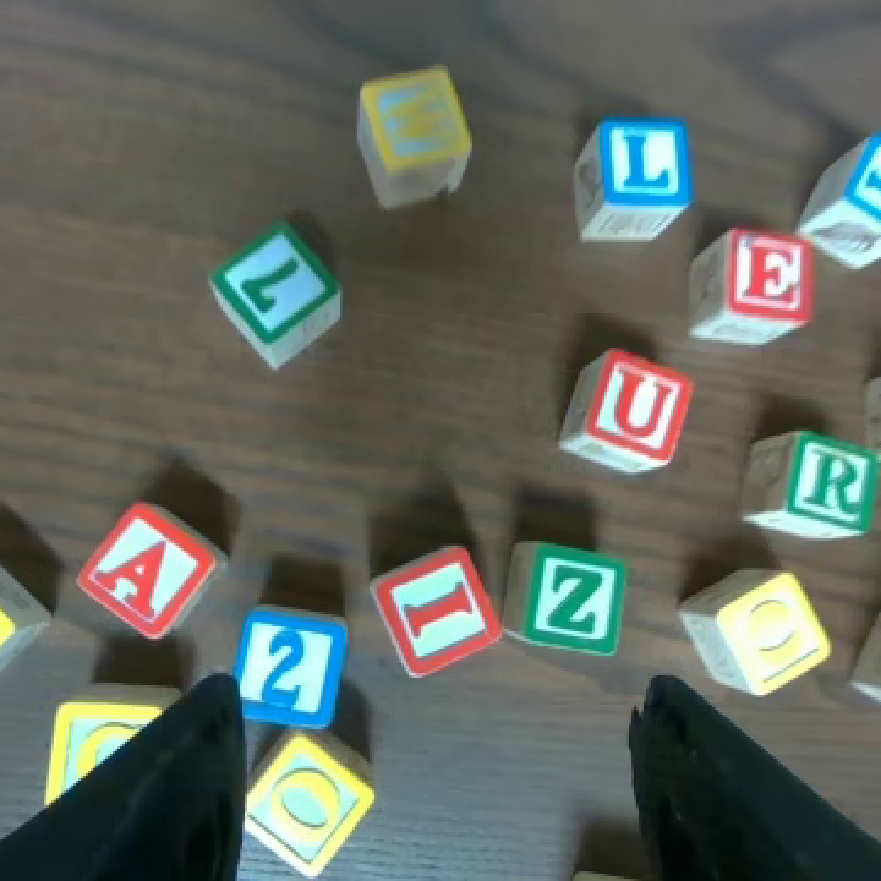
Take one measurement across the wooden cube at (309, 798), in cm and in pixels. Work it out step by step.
Physical size ≈ 3.1 cm
Edge pixels: (264, 762), (350, 831)
Size in pixels = sqrt((350 - 264)^2 + (831 - 762)^2) = 110 px
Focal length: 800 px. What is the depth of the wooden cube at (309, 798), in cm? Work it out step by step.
Depth = focal length * physical size / size in pixels = 800 * 3.1 / 110 = 22.5 cm
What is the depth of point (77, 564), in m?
0.253
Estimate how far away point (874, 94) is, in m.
0.315
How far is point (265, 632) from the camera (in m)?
0.229
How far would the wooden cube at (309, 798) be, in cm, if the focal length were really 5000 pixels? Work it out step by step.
Depth = focal length * physical size / size in pixels = 5000 * 3.1 / 110 = 140.9 cm
